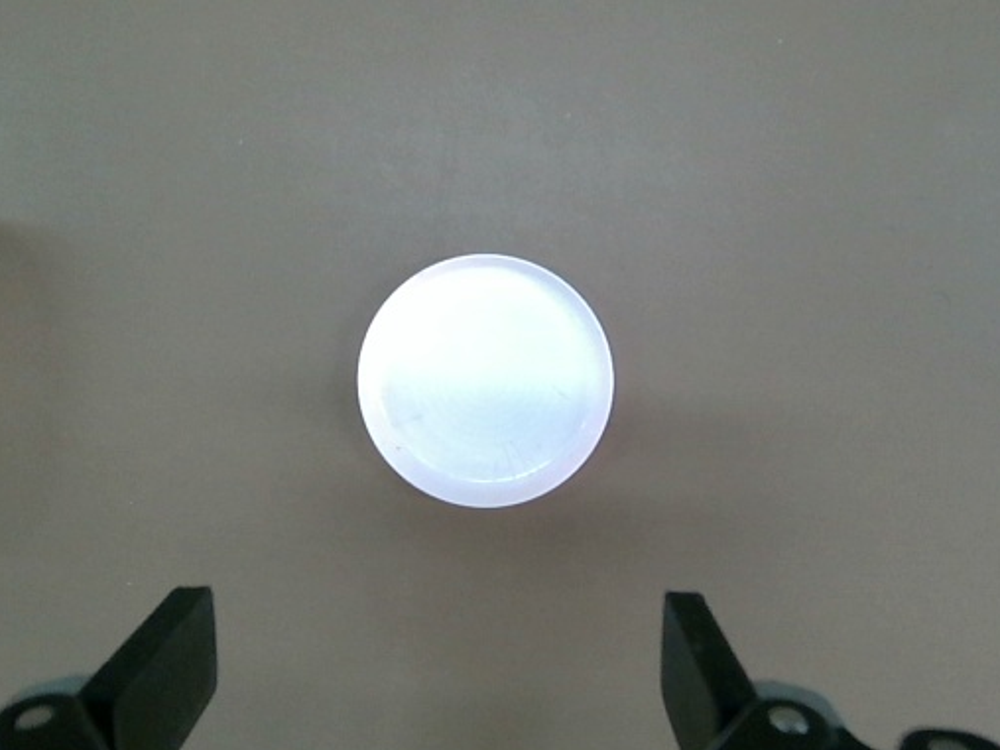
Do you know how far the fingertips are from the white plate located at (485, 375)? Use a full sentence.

The gap from the gripper tips to the white plate located at (485, 375) is around 16.0 in.

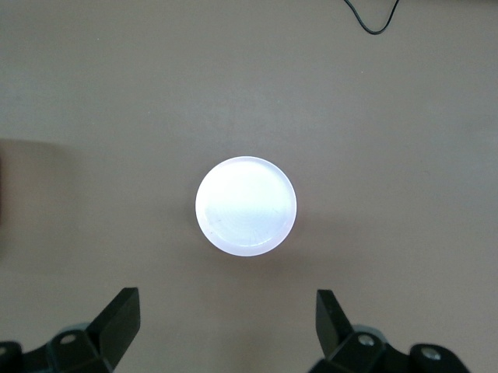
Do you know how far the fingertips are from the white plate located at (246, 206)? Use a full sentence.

The gap from the gripper tips to the white plate located at (246, 206) is around 16.0 in.

